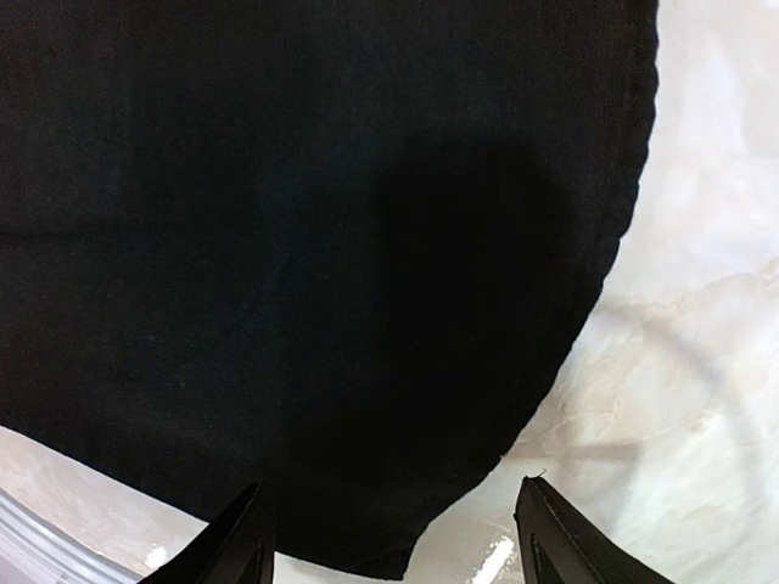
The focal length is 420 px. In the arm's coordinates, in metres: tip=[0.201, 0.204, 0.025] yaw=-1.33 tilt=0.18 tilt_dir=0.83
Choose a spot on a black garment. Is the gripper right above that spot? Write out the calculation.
Black garment: pixel (309, 231)
Where the gripper would land: (400, 476)
Error right in the image ~ -0.020 m
Error up in the image ~ 0.065 m
Image right, in the arm's axes = (cos(yaw), sin(yaw)) = (cos(-1.33), sin(-1.33)) = (0.238, -0.971)
Image up, in the arm's axes = (-sin(yaw), cos(yaw)) = (0.971, 0.238)
Move = error right * image right + error up * image up = -0.020 * (0.238, -0.971) + 0.065 * (0.971, 0.238) = (0.058, 0.035) m
Target = tip + move = (0.201, 0.204) + (0.058, 0.035) = (0.259, 0.239) m
Length of the move = sqrt(0.058**2 + 0.035**2) = 0.068 m
Lined up (within 0.02 m)? 0.068 >= 0.02, so no
